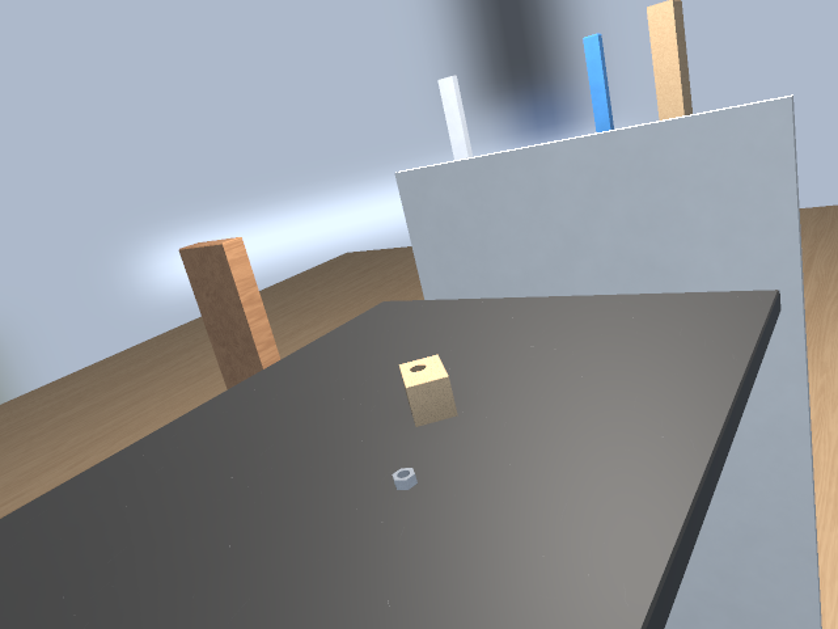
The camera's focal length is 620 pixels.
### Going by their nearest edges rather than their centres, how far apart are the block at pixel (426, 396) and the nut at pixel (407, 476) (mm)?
96

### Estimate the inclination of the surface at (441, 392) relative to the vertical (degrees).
0

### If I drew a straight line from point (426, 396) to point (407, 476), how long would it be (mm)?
118

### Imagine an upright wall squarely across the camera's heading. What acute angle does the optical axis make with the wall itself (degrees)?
74

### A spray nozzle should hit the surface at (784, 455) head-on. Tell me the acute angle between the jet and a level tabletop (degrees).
0

